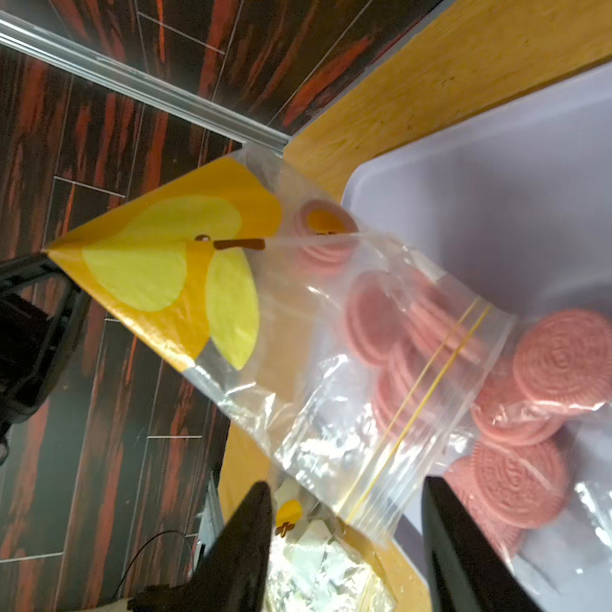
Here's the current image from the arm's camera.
Prompt: Estimate the vertical offset, in the gripper's own frame, from the end-effector axis to the ziploc bag located at (287, 304).
Response: up 1.6 cm

Prompt: The ziploc bag located at (287, 304) sideways from the fingers: how far?
A: left 2.5 cm B: right 2.5 cm
Response: A

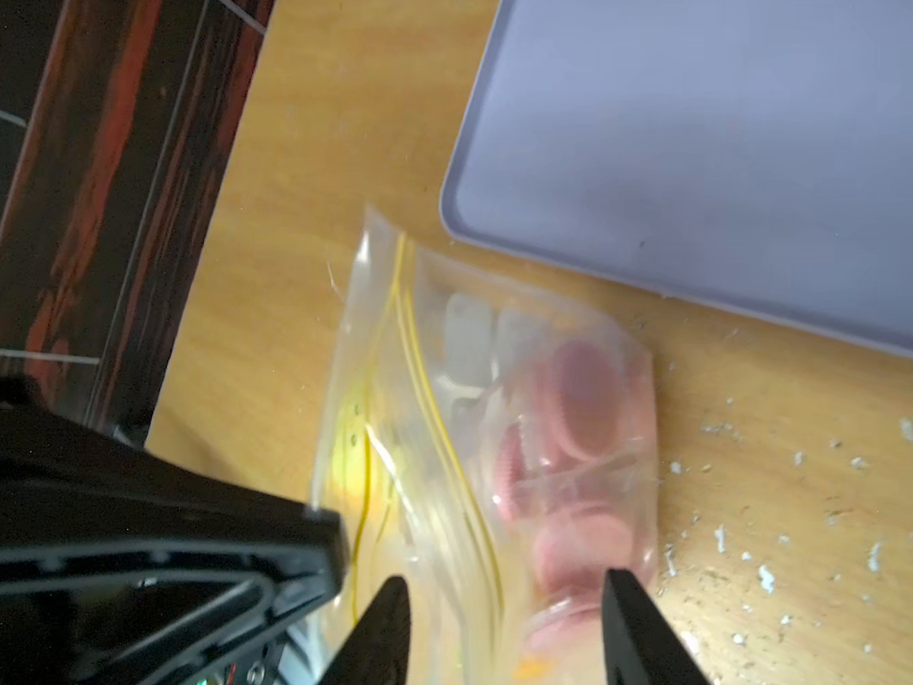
Prompt: Estimate the vertical offset, in the gripper's own frame, from the end-effector axis to the lilac tray located at (823, 137).
A: down 7.2 cm B: up 7.2 cm
Response: B

Prompt: The lilac tray located at (823, 137) sideways from the fingers: how far?
A: left 16.5 cm B: right 16.5 cm
Response: B

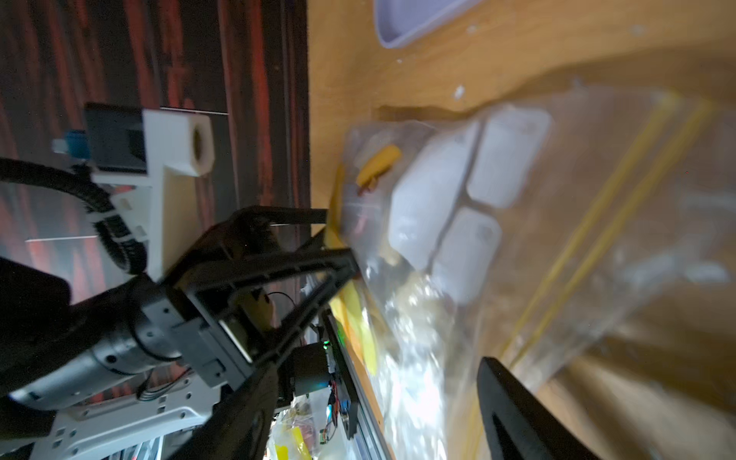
Prompt: Estimate the vertical offset, in the gripper's own frame, from the end-effector axis to the lilac tray located at (404, 20).
A: up 12.5 cm B: down 12.5 cm
Response: A

Prompt: The lilac tray located at (404, 20) sideways from the fingers: how far?
Response: right 1.8 cm

